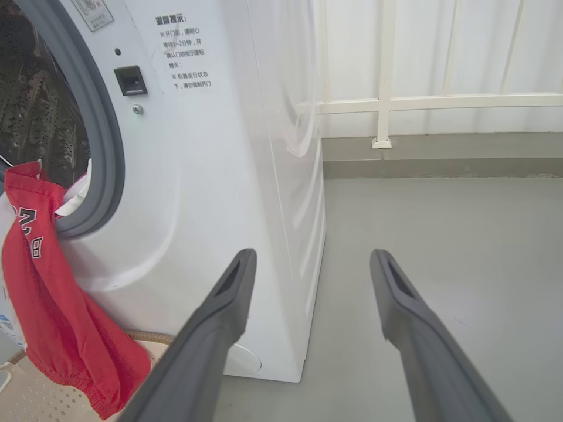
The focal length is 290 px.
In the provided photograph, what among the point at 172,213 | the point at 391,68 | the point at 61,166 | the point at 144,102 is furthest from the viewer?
the point at 391,68

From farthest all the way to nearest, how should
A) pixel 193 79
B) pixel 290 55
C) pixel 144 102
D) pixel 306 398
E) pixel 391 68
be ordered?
1. pixel 391 68
2. pixel 306 398
3. pixel 290 55
4. pixel 144 102
5. pixel 193 79

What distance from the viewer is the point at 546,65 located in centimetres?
88.1

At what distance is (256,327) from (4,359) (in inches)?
22.81

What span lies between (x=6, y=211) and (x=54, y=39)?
0.225 meters

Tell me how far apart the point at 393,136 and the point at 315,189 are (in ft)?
2.376

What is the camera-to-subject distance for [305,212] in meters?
0.456

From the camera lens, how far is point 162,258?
12.67 inches

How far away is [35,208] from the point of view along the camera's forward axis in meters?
0.347

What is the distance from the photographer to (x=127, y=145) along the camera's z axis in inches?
11.03

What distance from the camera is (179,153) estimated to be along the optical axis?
0.832 ft

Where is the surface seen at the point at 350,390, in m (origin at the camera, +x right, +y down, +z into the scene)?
(0.107, 0.283, 0.428)

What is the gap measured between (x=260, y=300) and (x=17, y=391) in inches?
15.37

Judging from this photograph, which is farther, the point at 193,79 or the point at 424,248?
the point at 424,248

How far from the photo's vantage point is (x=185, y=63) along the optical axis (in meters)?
0.213

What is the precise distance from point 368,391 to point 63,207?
48.7 centimetres

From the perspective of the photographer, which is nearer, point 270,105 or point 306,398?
point 270,105

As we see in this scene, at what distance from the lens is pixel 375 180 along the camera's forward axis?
997 millimetres

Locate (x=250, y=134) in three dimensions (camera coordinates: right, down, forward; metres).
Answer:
(-0.025, -0.060, 0.238)

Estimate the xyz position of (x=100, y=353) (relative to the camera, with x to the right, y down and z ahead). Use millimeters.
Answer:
(-240, 189, 381)

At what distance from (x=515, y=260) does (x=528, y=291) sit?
9.3 centimetres

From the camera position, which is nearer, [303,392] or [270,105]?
[270,105]

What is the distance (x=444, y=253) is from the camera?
65.2 cm
